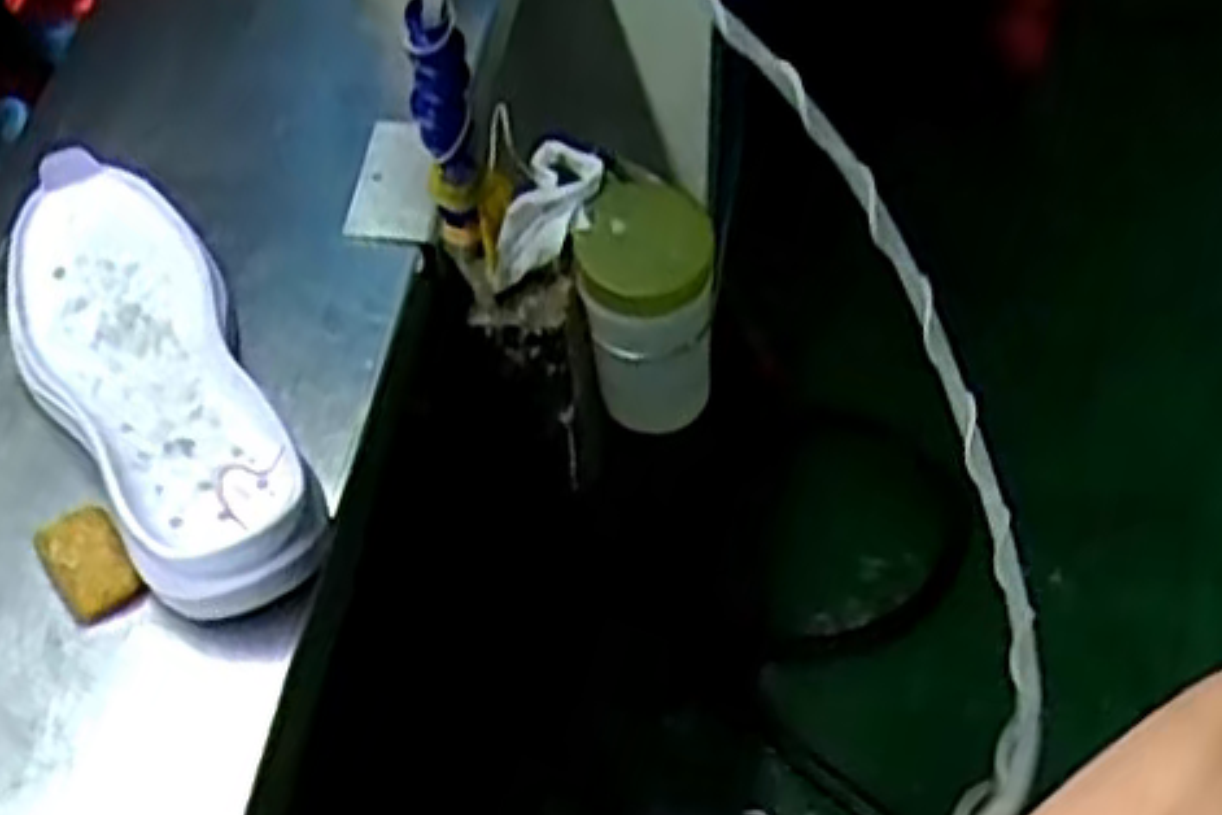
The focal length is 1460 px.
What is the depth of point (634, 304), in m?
0.823
